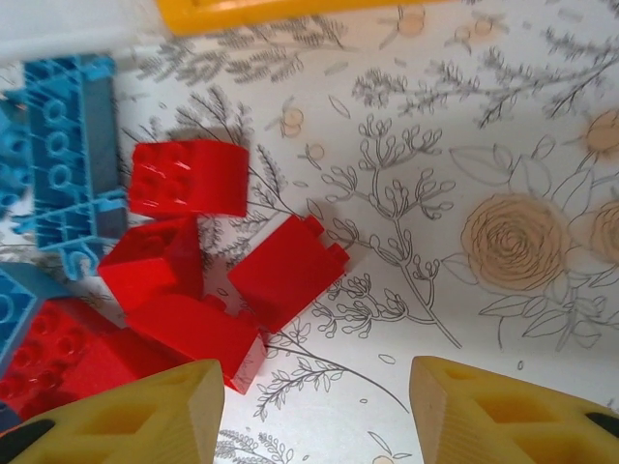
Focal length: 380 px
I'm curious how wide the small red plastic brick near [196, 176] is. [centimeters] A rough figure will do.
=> about 3cm
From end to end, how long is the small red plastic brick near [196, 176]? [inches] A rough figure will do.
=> about 2in
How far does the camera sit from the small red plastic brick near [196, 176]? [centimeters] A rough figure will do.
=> about 16cm
